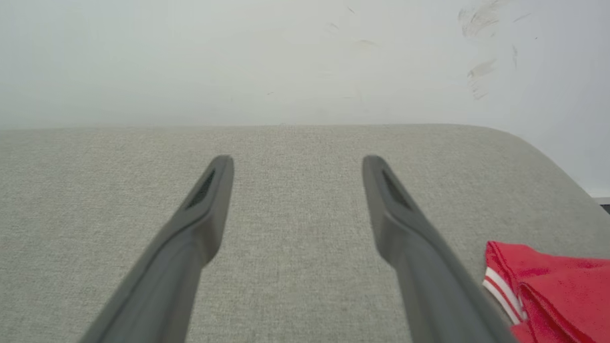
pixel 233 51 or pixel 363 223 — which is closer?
pixel 363 223

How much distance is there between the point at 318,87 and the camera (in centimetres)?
56.4

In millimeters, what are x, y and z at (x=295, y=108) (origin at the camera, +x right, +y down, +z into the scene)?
(-16, -115, 587)

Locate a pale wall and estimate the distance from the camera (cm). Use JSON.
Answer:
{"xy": [202, 10], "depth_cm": 48.4}

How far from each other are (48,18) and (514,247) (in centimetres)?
68.5

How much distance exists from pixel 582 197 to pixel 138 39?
0.624 metres

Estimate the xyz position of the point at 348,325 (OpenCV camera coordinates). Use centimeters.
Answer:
(2.7, 9.8, 21.6)

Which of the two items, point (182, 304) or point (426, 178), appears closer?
point (182, 304)

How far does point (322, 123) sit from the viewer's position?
60.7 cm

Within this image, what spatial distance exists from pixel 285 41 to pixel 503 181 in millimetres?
368

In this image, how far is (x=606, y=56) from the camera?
54.2cm

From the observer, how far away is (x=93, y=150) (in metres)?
0.382

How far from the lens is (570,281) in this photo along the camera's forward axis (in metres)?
0.206

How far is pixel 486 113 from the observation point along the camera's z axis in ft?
1.968

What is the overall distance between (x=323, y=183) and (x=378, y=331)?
147mm

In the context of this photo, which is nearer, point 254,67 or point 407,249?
point 407,249

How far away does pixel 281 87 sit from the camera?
1.845ft

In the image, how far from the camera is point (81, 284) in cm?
23.1
